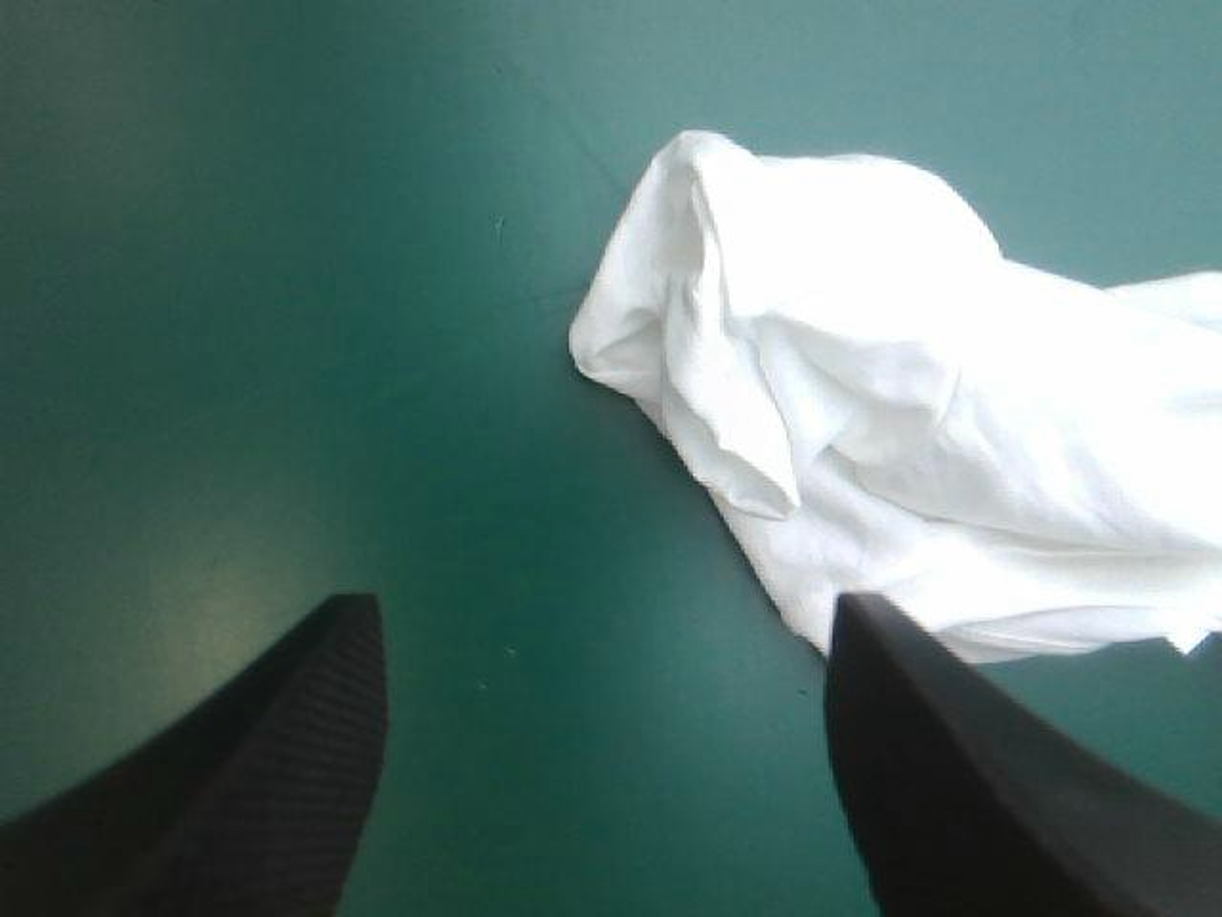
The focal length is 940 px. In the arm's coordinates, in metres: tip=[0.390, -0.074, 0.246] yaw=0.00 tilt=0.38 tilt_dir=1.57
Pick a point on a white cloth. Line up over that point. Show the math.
White cloth: pixel (919, 419)
Where the gripper would land: (609, 527)
Gap right in the image ≈ 0.087 m
Gap up in the image ≈ 0.031 m
Image right, in the arm's axes = (cos(yaw), sin(yaw)) = (cos(0.00), sin(0.00)) = (1.000, 0.000)
Image up, in the arm's axes = (-sin(yaw), cos(yaw)) = (0.000, 1.000)
Move = gap right × image right + gap up × image up = 0.087 × (1.000, 0.000) + 0.031 × (0.000, 1.000) = (0.087, 0.031) m
New position = tip + move = (0.390, -0.074) + (0.087, 0.031) = (0.477, -0.043) m
Distance to move = √(0.087² + 0.031²) = 0.092 m
Lined up before moving (within 0.02 m)? 0.092 ≥ 0.02, so no
